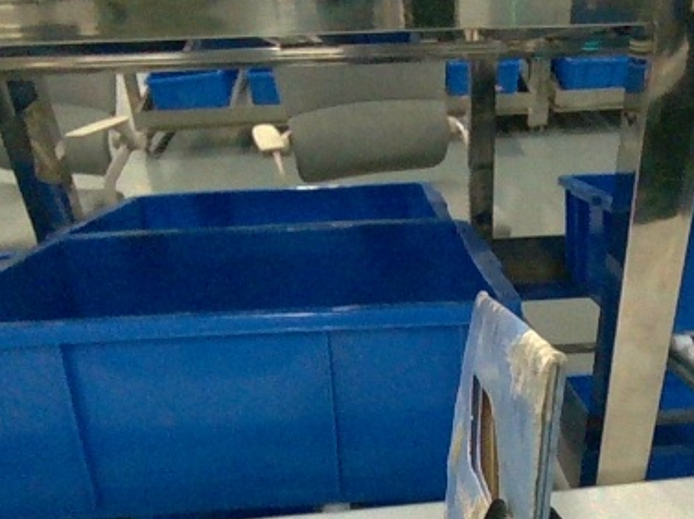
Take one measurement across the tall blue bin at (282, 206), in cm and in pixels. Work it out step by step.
Physical span ≈ 46.2 cm
Opposite edges: (97, 214), (445, 200)
Span in pixels = √((445 − 97)² + (214 − 200)²) = 348 px
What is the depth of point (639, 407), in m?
0.535
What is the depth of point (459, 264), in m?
0.853
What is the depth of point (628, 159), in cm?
44.5
